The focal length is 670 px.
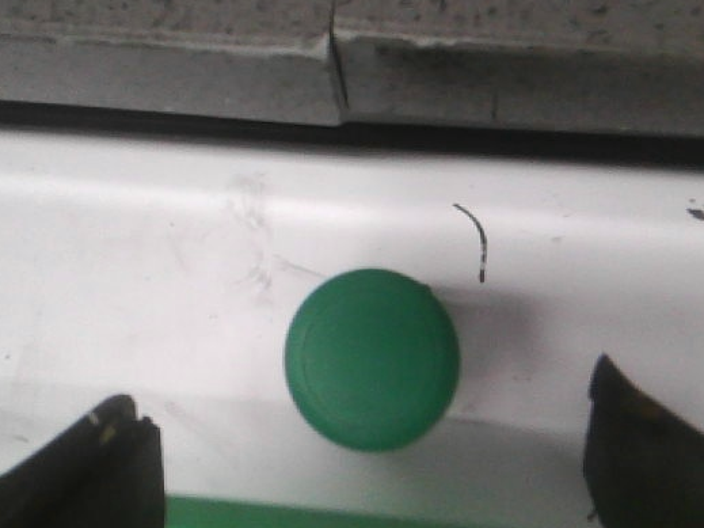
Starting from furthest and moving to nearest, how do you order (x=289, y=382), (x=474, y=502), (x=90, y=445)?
(x=474, y=502)
(x=289, y=382)
(x=90, y=445)

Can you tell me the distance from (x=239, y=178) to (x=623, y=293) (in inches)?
5.26

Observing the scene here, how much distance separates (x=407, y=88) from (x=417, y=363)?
0.067m

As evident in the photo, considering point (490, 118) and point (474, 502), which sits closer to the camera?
point (490, 118)

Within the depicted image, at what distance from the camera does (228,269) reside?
22.7 cm

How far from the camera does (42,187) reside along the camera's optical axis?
0.778 feet

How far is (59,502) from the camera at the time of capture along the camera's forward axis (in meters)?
0.085

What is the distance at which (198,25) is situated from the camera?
141 mm

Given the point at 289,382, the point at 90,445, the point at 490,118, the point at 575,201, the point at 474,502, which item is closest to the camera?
the point at 90,445

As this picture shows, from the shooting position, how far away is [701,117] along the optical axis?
16.2 cm

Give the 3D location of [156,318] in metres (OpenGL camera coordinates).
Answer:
(-0.066, -0.018, -0.225)

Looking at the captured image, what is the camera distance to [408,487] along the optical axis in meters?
0.203

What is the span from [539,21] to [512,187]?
0.310ft

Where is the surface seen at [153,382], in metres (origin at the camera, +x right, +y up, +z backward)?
(-0.065, -0.039, -0.220)

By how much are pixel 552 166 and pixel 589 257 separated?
3.3 cm

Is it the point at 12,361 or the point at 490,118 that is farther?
the point at 12,361

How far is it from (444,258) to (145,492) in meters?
0.134

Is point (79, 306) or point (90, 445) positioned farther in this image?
point (79, 306)

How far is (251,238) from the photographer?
22.9 centimetres

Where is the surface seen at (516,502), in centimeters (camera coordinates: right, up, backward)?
(4.9, -7.1, -20.1)

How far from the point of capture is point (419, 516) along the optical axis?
0.658 feet

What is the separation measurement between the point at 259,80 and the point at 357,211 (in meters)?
0.080

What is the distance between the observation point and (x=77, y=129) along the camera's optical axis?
24.0 centimetres
